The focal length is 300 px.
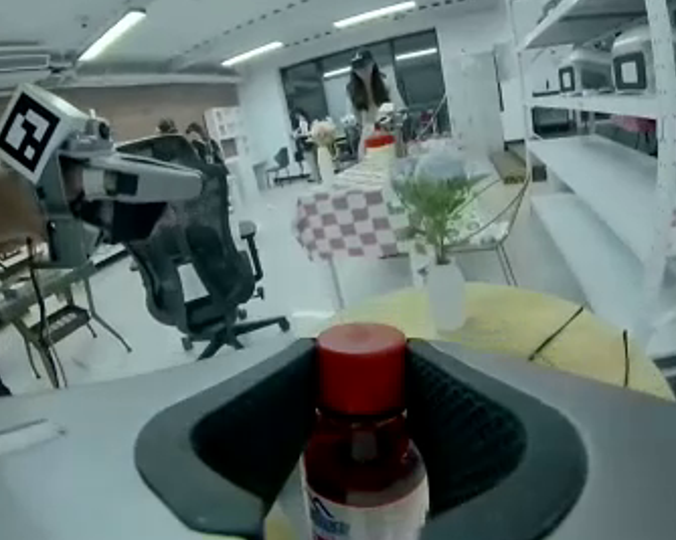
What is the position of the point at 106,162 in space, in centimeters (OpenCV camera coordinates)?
(-20.5, -8.1, 22.5)

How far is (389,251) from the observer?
57.22 inches

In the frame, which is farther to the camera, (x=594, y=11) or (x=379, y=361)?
(x=594, y=11)

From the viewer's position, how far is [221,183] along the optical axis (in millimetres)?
1164

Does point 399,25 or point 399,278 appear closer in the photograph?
point 399,278

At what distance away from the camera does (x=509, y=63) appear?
3598 mm

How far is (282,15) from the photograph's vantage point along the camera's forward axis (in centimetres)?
327.6

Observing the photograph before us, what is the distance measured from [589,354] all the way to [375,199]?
3.573 feet

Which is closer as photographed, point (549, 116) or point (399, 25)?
point (399, 25)

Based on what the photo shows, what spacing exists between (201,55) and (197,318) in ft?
15.256

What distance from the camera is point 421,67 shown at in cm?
381.5

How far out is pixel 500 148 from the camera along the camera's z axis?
14.192ft

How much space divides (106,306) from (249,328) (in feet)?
6.124

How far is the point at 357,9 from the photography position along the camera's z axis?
10.103 ft

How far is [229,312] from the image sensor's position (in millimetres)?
1409

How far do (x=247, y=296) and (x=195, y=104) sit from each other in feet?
15.269

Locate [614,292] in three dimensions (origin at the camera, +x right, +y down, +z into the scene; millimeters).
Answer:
(1241, 177, 1120)

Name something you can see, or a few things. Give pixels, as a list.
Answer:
- small bottle (365, 472)
